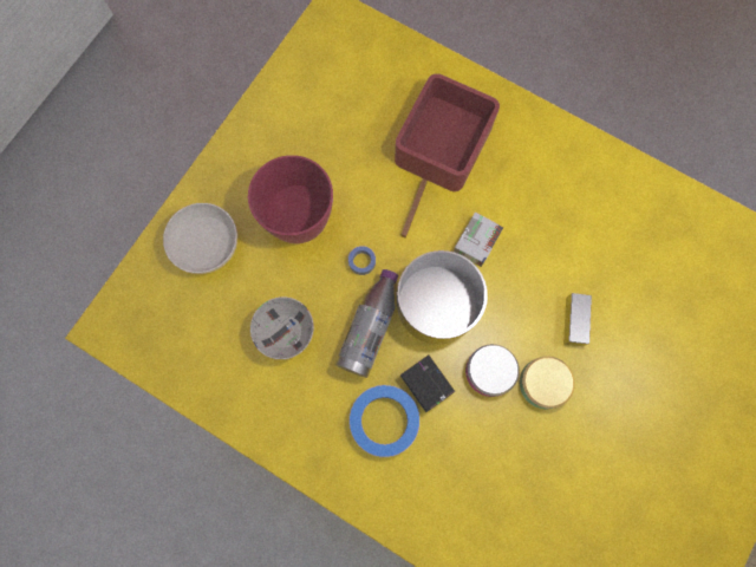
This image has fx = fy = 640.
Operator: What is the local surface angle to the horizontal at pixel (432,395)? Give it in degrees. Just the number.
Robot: 0
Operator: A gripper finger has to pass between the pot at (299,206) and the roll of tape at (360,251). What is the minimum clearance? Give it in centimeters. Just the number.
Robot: 6
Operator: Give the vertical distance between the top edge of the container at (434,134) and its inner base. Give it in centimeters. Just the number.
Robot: 7
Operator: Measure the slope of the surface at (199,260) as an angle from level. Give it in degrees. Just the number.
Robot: 0
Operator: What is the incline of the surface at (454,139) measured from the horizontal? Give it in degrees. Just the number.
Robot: 0
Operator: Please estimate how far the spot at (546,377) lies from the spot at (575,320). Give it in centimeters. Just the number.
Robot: 11
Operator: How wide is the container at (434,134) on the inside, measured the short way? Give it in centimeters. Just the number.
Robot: 12
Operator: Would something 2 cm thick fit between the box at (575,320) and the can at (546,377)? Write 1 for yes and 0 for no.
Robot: 1
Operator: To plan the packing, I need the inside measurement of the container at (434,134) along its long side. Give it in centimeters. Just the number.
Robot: 15
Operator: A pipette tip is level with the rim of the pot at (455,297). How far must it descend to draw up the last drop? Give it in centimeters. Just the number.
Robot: 9
